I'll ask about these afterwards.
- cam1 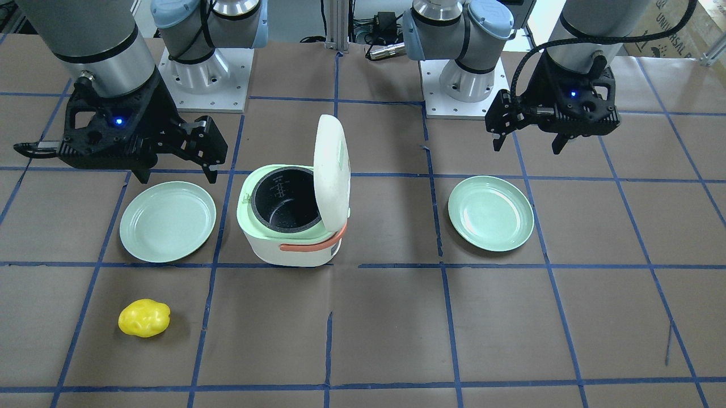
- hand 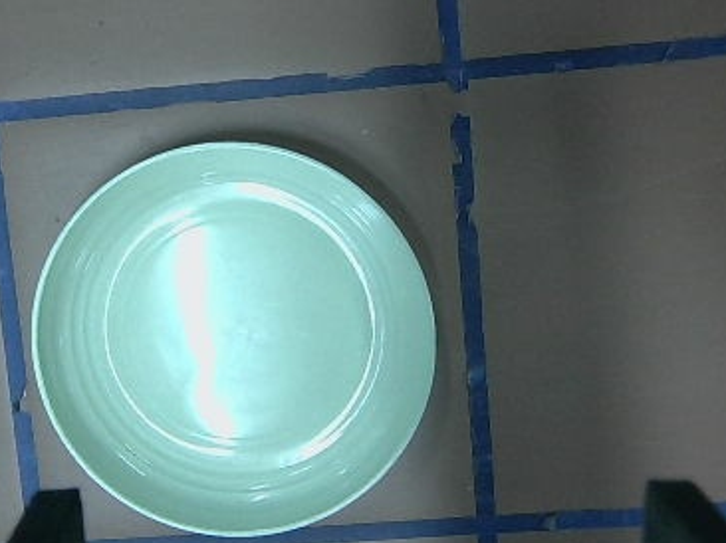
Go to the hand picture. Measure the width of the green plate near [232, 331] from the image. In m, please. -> 0.207
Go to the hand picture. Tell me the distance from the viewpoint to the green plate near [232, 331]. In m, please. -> 0.481
